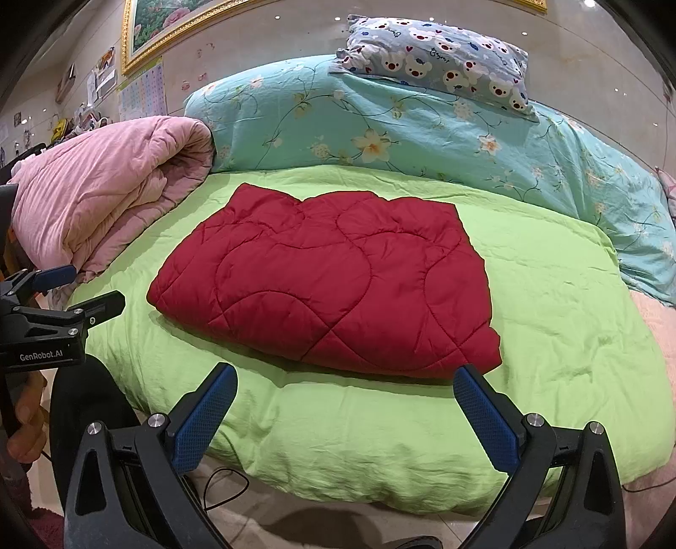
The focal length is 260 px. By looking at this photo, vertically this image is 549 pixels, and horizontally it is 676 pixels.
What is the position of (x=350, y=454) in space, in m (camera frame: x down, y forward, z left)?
(0.158, 0.213, -0.006)

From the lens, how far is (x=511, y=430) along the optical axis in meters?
0.07

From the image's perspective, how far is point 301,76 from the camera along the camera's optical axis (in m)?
0.53

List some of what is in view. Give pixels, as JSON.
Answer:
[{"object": "glossy wall", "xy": [295, 38]}]

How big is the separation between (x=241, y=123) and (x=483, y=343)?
839 millimetres

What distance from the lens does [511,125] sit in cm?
50.2

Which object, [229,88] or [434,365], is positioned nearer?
[434,365]

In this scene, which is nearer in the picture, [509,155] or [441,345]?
[441,345]

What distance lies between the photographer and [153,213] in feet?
2.02

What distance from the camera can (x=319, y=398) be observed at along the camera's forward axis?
264 millimetres

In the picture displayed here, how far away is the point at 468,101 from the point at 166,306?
2.708 ft

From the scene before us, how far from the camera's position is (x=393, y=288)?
273mm

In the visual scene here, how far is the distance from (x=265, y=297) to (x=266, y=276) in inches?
1.09

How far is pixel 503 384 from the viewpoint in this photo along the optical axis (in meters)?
0.24

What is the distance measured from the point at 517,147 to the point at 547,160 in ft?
0.36

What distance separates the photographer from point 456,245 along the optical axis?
340mm

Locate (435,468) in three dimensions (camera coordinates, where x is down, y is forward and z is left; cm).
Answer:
(16.7, 18.9, -8.6)

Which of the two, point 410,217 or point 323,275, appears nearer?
point 323,275
